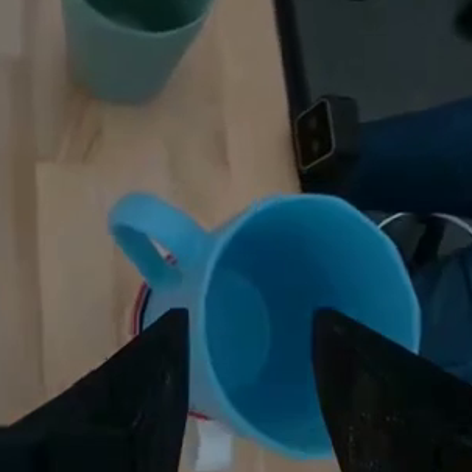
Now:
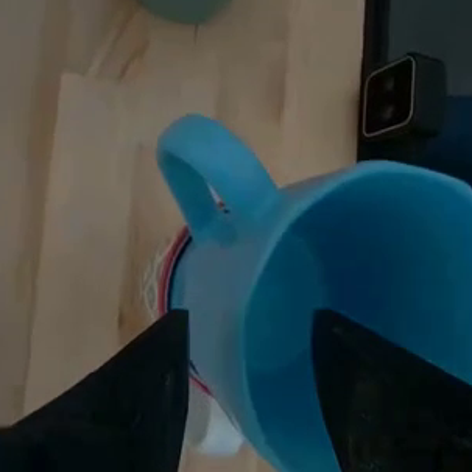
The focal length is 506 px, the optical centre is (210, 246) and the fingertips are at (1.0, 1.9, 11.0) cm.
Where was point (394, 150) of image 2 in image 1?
[329, 176]
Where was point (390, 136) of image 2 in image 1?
[323, 164]
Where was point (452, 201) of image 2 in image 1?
[340, 217]
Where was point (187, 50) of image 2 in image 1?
[137, 127]
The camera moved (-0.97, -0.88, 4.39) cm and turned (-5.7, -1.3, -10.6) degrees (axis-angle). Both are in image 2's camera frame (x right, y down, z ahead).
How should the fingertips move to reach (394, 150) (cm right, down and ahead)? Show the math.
In image 1: (329, 176)
Lens distortion: small
With the camera's turn undone = (329, 176) rotated by (5.7, 1.3, 10.6) degrees = (359, 148)
Parallax in x = 359 - 394 = -35 px
Pixels from centre = 359 - 210 = 149 px
Depth = (focal length * move right - pixels from centre * move ahead) / parallax = (506 * (-0.97) - 149 * 4.39) / (-35) = (-490.82 - 654.11) / (-35) = -1144.93 / (-35) = 32.7 cm
Right of the camera = (x - centre x) * depth / focal length = (394 - 210) * 32.7 / 506 = 11.9 cm
Down from the camera = (y - centre y) * depth / focal length = (150 - 246) * 32.7 / 506 = -6.2 cm
Offset = (right, down, depth) - fingertips = (11.9, -6.2, 32.7) - (1.0, 1.9, 11.0) = (10.9, -8.1, 21.7) cm
Would closing now pinch that exact spot? no
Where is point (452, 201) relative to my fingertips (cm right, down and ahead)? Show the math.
In image 1: (340, 217)
Lens distortion: small
With the camera's turn undone = (340, 217) rotated by (5.7, 1.3, 10.6) degrees = (361, 192)
Parallax in x = 361 - 452 = -91 px
Pixels from centre = 361 - 210 = 151 px
Depth = (focal length * move right - pixels from centre * move ahead) / parallax = (506 * (-0.97) - 151 * 4.39) / (-91) = (-490.82 - 662.89) / (-91) = -1153.71 / (-91) = 12.7 cm
Right of the camera = (x - centre x) * depth / focal length = (452 - 210) * 12.7 / 506 = 6.1 cm
Down from the camera = (y - centre y) * depth / focal length = (201 - 246) * 12.7 / 506 = -1.1 cm
Offset = (right, down, depth) - fingertips = (6.1, -1.1, 12.7) - (1.0, 1.9, 11.0) = (5.1, -3.0, 1.7) cm
Would closing now pinch that exact spot? no
